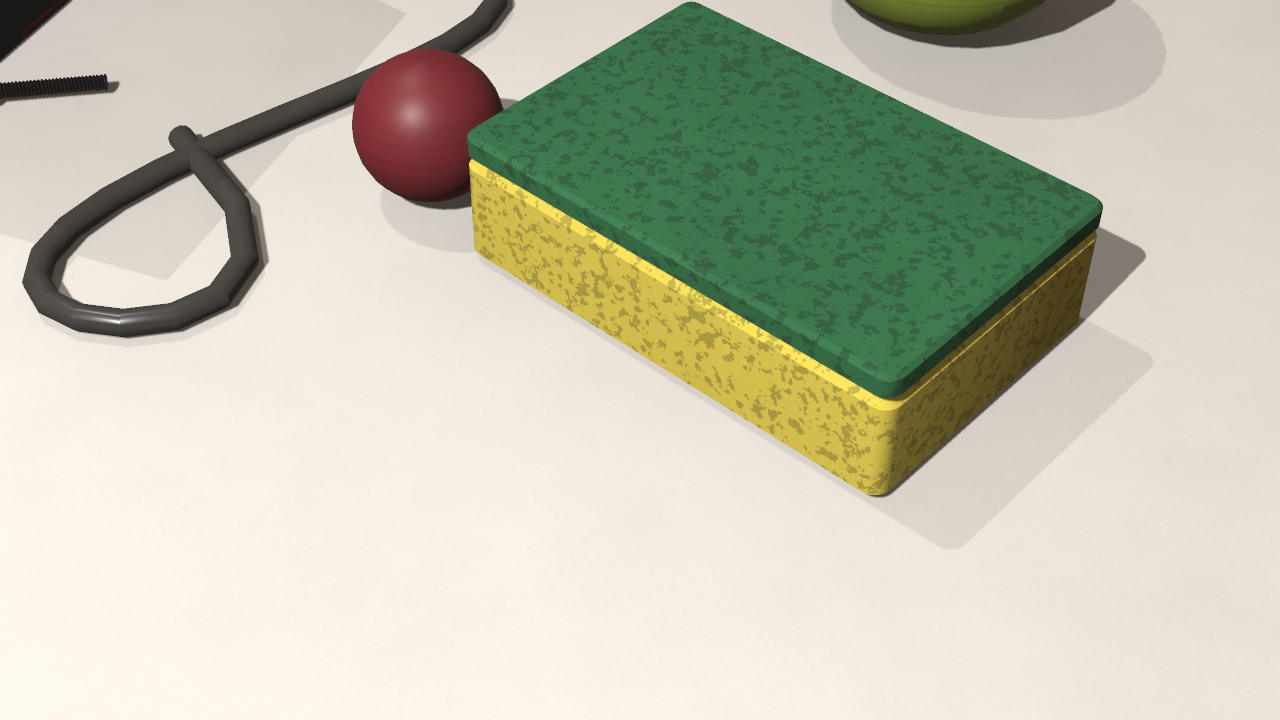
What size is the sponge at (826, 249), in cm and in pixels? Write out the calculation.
Actual size: about 11.3 cm
Edge pixels: (554, 81), (1022, 371)
Size in the image = sqrt((1022 - 554)^2 + (371 - 81)^2) = 551 px
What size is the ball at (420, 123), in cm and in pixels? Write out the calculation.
Actual size: about 3.2 cm
Edge pixels: (393, 192), (450, 52)
Size in the image = sqrt((450 - 393)^2 + (192 - 52)^2) = 151 px
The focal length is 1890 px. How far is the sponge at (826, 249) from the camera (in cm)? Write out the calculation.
Depth = focal length * actual size / size in the image = 1890 * 11.3 / 551 = 38.8 cm
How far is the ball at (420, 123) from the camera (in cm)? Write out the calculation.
Depth = focal length * actual size / size in the image = 1890 * 3.2 / 151 = 40.1 cm
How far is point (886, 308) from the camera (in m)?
0.343
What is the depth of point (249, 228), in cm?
40.1
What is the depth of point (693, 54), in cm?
40.3
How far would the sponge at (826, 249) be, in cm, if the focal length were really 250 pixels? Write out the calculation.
Depth = focal length * actual size / size in the image = 250 * 11.3 / 551 = 5.1 cm
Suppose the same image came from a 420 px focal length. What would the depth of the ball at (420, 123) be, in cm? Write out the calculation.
Depth = focal length * actual size / size in the image = 420 * 3.2 / 151 = 8.9 cm
